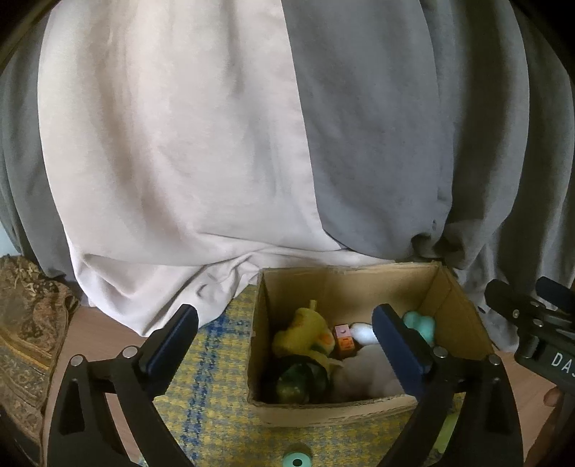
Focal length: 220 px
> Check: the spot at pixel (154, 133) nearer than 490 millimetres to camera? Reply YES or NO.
YES
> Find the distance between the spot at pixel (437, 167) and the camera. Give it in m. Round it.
0.23 metres
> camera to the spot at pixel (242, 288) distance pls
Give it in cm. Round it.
41 centimetres
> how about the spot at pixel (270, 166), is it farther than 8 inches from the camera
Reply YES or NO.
YES
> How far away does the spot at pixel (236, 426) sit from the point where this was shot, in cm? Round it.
21 centimetres
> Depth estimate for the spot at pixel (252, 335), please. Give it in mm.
174 millimetres
